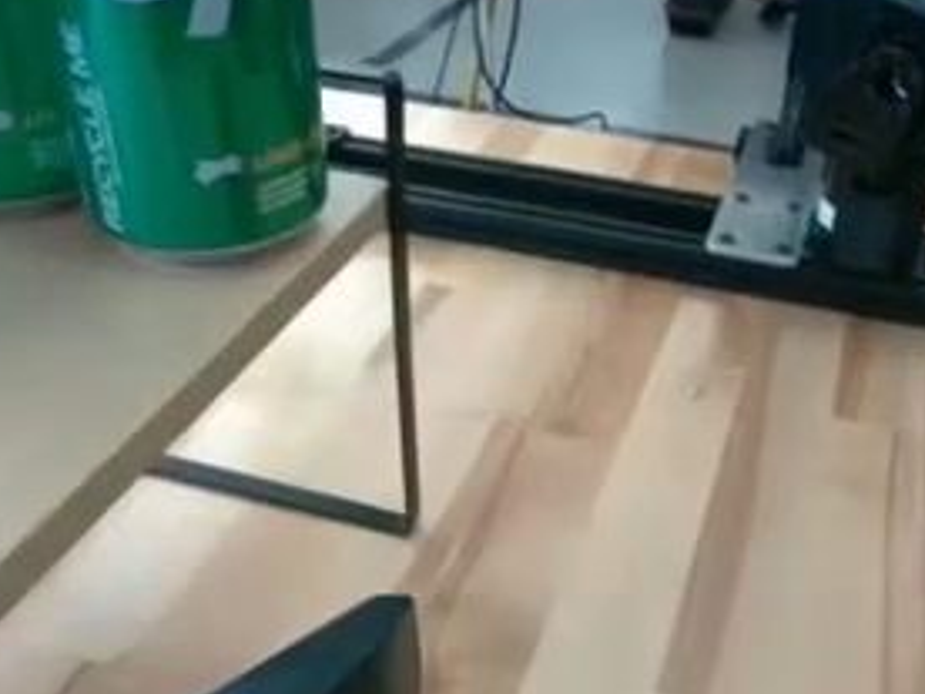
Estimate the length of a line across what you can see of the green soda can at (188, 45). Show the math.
Actual size: about 5.7 cm
Edge pixels: (68, 55), (312, 35)
Apparent size = sqrt((312 - 68)^2 + (55 - 35)^2) = 245 px
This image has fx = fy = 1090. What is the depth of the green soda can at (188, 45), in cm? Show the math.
Distance from the camera = focal length * actual size / apparent size = 1090 * 5.7 / 245 = 25.4 cm
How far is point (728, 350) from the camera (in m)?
0.546
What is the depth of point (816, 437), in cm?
49.3
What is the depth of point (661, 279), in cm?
59.5
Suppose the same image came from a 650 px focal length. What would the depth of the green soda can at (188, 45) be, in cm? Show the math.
Distance from the camera = focal length * actual size / apparent size = 650 * 5.7 / 245 = 15.1 cm
